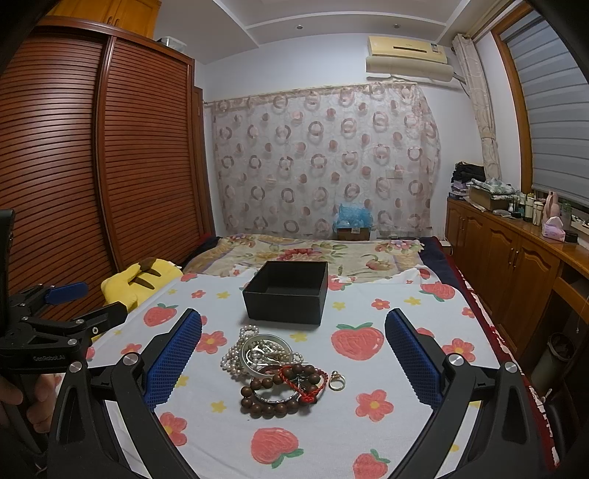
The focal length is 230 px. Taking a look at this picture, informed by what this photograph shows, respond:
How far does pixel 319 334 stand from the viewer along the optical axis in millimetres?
332

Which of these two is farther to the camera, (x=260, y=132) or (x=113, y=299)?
(x=260, y=132)

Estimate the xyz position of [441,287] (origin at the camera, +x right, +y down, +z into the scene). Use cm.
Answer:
(30.9, 8.1, 39.5)

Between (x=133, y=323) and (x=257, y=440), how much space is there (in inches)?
13.91

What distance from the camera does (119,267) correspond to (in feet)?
2.615

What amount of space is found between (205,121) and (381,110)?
185.8 centimetres

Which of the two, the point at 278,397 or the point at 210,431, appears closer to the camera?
the point at 210,431

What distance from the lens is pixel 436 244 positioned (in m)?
1.263

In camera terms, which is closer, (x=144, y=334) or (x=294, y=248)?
(x=144, y=334)

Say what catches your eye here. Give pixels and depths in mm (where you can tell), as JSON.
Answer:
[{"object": "pale jade bangle", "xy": [266, 338]}, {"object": "wooden louvred wardrobe", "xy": [110, 165], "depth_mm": 700}, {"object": "red cord", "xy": [313, 383]}, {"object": "pearl necklace", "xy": [235, 353]}, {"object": "floral bedspread", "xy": [313, 254], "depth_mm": 1373}, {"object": "gold ring", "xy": [337, 381]}]

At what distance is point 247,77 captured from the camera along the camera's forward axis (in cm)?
190.4

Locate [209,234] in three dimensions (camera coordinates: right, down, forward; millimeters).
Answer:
(-606, -101, 1562)

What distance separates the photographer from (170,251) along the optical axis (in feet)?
3.776

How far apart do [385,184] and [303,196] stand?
0.817m

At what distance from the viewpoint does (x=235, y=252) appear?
138.0 centimetres

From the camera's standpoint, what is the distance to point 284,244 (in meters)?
1.544

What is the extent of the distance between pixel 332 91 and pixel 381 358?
225.3 centimetres

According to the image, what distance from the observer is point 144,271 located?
2.350 feet
